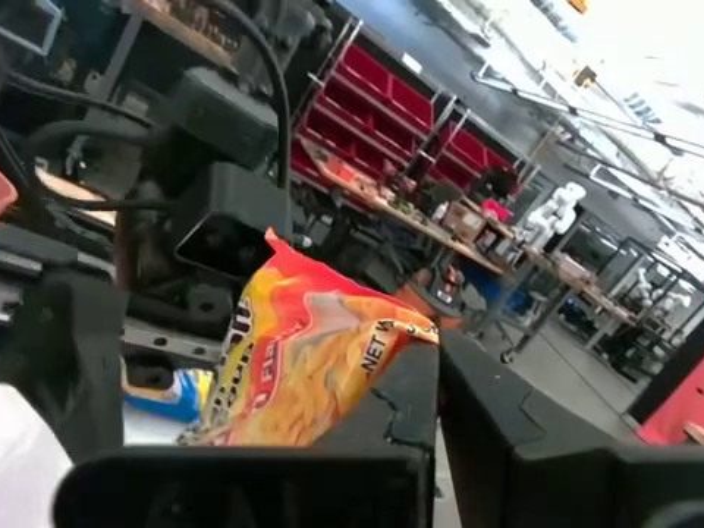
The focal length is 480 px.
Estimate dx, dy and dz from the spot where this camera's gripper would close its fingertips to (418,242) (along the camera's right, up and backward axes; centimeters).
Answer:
(54.9, 19.7, -386.4)

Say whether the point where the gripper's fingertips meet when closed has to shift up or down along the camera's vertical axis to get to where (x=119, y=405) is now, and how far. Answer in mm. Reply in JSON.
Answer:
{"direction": "down", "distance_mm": 33}

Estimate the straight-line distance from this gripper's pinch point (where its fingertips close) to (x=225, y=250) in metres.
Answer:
0.156

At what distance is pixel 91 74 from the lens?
240.5 cm

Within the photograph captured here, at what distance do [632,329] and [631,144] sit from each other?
1947 millimetres

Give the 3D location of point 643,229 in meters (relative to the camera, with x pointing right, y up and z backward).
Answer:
(3.057, 0.362, -4.754)

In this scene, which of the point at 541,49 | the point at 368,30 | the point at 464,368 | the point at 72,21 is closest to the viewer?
the point at 464,368

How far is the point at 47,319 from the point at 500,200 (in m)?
4.657

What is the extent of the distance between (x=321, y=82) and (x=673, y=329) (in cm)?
417.4

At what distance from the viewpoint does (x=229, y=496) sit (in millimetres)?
36

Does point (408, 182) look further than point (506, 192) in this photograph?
No

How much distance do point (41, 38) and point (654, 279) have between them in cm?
527.9

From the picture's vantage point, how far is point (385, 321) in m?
0.103

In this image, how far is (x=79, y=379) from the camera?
0.179 metres

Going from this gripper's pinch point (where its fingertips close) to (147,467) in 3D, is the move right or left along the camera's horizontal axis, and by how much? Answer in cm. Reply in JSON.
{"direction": "left", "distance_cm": 3.3}

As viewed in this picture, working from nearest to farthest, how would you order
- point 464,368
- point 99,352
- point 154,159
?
1. point 464,368
2. point 99,352
3. point 154,159

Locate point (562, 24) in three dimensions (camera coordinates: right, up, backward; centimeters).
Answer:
(190.1, 216.5, -414.2)

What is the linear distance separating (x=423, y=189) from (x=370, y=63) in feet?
4.122

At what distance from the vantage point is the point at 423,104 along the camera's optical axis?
4.318 meters

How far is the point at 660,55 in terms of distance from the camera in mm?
3870

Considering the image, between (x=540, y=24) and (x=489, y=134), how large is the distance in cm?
107.8

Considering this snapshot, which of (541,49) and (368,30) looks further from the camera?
(541,49)

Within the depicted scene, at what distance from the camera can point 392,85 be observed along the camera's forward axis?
164.54 inches

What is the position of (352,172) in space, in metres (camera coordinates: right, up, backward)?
(0.011, 0.637, -3.321)

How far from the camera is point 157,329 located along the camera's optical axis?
23.4 centimetres

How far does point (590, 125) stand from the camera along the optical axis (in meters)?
4.829

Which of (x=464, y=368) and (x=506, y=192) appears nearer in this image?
(x=464, y=368)
